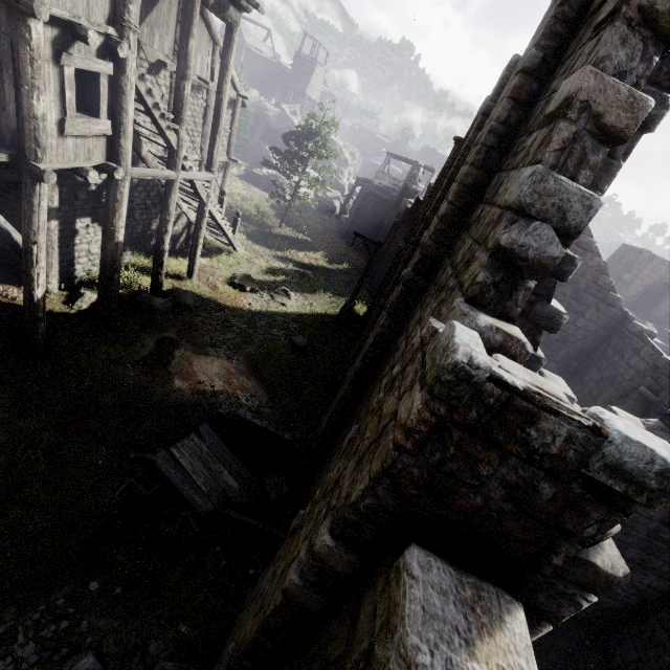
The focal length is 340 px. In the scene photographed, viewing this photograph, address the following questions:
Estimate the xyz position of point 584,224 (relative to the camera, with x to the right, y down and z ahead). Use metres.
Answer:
(2.50, -1.10, 3.35)

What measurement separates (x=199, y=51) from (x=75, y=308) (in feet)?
35.6

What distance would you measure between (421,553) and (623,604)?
11.8 meters

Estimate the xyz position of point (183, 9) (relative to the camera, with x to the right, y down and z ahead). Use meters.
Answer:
(-4.16, -8.95, 9.22)

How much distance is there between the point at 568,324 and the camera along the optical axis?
15180 mm

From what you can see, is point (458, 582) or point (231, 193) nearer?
point (458, 582)

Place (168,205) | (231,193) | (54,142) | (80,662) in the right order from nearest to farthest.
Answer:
(80,662), (54,142), (168,205), (231,193)

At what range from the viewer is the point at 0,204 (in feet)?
33.8

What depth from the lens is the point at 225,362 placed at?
12.4 metres

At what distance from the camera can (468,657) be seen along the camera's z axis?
1.61 meters

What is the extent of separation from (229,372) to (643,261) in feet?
111

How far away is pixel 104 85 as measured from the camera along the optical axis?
7957 mm

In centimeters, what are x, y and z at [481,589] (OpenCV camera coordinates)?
(84, 147, 194)

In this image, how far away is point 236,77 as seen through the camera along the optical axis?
15.5 meters

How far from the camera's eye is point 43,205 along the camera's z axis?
773 cm

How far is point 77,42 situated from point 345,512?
10.4 metres

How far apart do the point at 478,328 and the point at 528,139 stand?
9.51 ft

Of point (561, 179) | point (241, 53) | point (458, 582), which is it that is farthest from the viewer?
point (241, 53)

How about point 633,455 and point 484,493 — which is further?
point 484,493

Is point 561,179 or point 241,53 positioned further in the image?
point 241,53

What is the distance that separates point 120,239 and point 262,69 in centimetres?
5170

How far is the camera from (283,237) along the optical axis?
24969 mm

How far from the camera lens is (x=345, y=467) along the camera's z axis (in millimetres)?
3113
